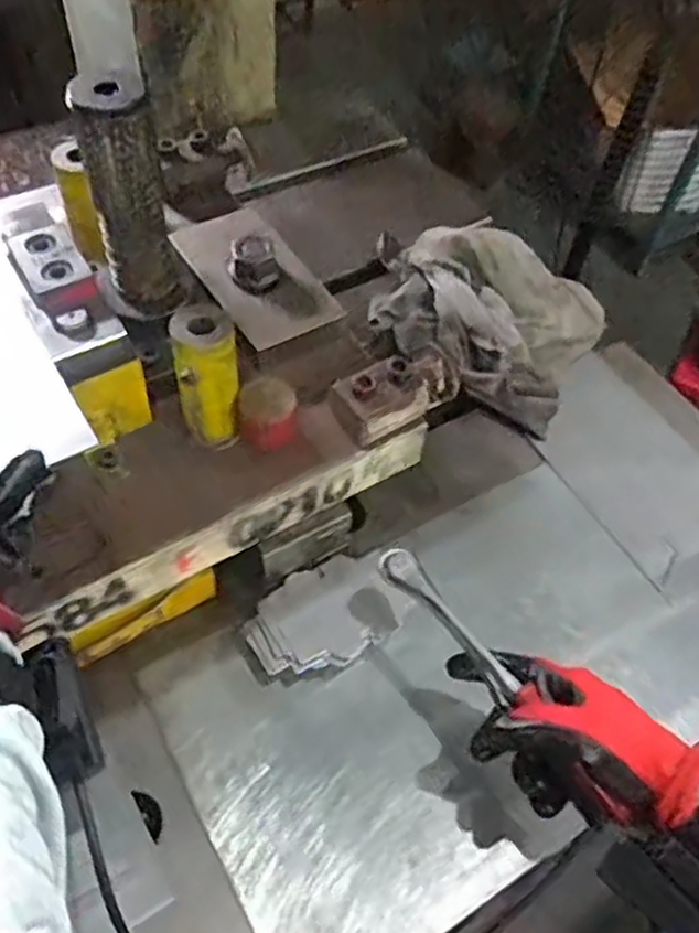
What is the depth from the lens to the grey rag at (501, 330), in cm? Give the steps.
Edges: (380, 236), (577, 360)
Actual size across the view ≈ 23.3 cm
Apparent size = √((577 − 380)² + (360 − 236)²) = 233 px
Focal length ≈ 800 px
Distance = focal length × actual size ÷ apparent size = 800 × 23.3 ÷ 233 = 80.0 cm
